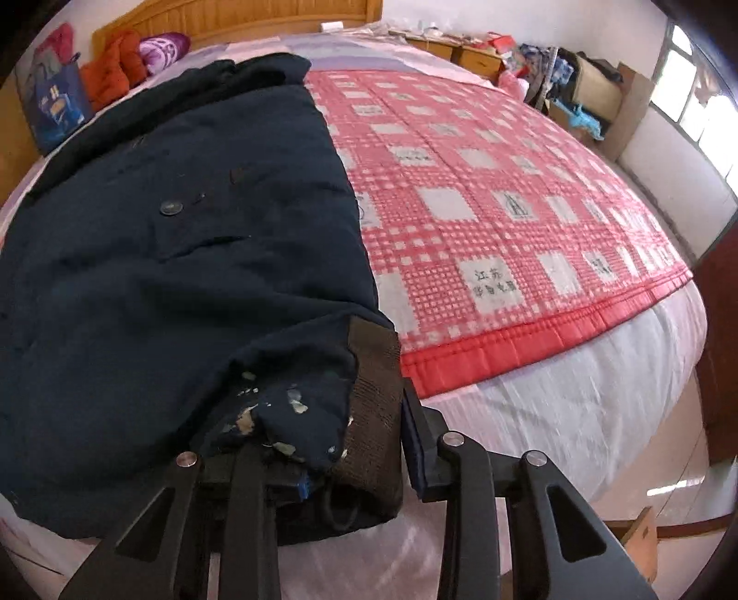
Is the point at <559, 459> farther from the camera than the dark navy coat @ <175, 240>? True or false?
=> false
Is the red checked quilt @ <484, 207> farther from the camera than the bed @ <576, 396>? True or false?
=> true
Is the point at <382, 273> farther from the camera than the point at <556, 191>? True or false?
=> false
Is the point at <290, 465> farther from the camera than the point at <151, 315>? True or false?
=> false
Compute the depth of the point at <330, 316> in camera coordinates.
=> 12.6 centimeters
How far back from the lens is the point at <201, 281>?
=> 13.3 centimeters
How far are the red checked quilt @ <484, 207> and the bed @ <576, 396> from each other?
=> 16.7 centimeters
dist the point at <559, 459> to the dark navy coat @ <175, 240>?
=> 27.1 centimeters
